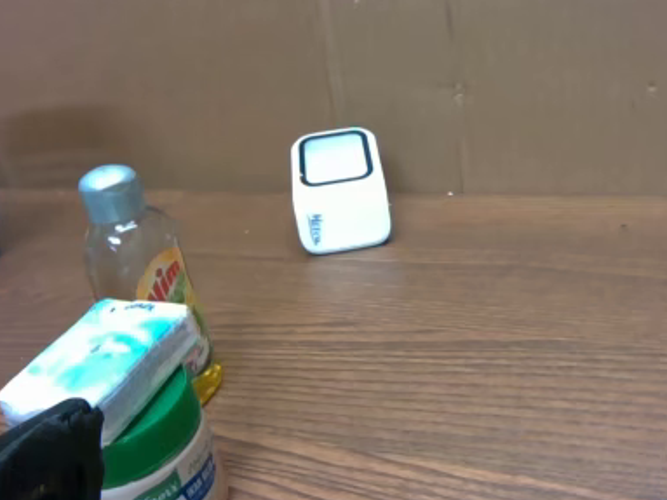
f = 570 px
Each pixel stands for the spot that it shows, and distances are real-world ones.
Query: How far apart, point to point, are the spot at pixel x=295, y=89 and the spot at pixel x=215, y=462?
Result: 0.469 metres
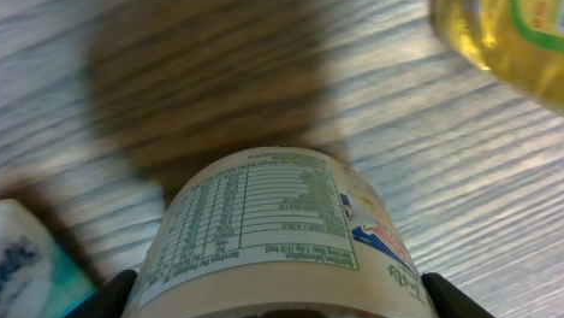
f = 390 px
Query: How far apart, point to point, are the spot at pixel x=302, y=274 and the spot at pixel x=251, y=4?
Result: 0.070 metres
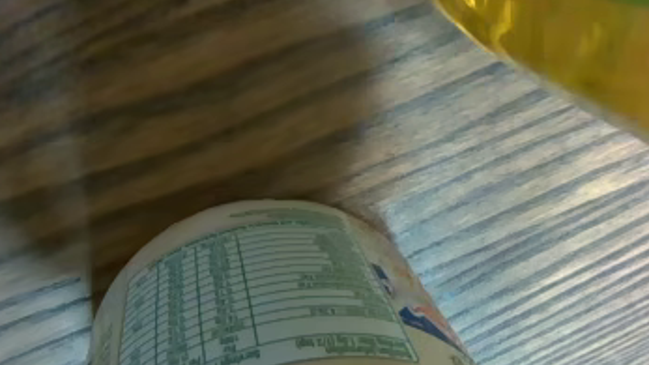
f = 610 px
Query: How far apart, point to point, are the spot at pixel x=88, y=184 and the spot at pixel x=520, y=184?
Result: 0.086 metres
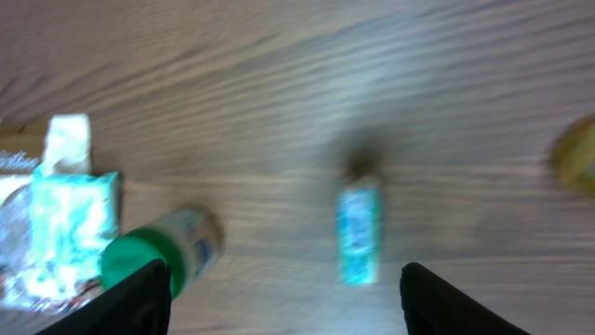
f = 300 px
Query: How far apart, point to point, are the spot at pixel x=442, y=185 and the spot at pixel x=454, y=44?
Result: 0.110 metres
